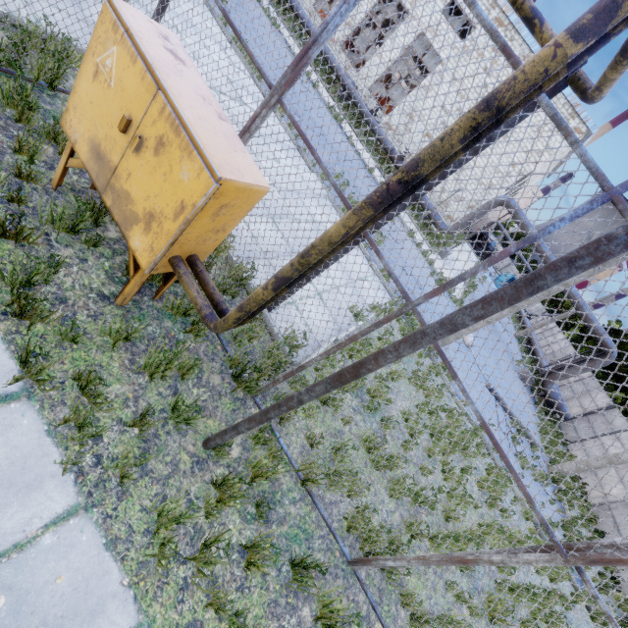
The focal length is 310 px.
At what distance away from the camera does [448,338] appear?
9.91m

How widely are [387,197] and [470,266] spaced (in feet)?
120

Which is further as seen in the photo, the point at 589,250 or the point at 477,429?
the point at 477,429

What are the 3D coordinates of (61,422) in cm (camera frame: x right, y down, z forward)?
(-200, 86, 249)

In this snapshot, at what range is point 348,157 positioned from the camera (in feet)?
52.7

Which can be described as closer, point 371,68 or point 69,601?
point 69,601

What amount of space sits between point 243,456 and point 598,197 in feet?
13.0

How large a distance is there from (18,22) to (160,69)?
371 centimetres

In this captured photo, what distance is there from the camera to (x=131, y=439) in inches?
107

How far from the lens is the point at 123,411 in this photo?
2.98 meters

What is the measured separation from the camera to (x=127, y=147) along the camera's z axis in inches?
107

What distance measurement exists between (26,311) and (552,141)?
28974mm

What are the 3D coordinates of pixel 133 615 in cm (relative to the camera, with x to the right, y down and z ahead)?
(-136, 227, 236)

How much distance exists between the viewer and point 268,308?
507cm

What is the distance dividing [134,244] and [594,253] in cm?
338

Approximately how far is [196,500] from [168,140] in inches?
128

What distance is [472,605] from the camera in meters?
5.20

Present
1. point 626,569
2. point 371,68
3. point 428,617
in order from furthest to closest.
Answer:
point 371,68
point 626,569
point 428,617

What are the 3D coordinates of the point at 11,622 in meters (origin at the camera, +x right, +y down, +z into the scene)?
(-1.89, 1.92, 1.96)

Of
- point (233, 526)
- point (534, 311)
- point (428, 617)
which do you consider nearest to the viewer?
point (233, 526)

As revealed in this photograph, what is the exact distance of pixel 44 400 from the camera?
2.60 meters

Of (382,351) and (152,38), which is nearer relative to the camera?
(382,351)

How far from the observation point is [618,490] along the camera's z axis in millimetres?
16516
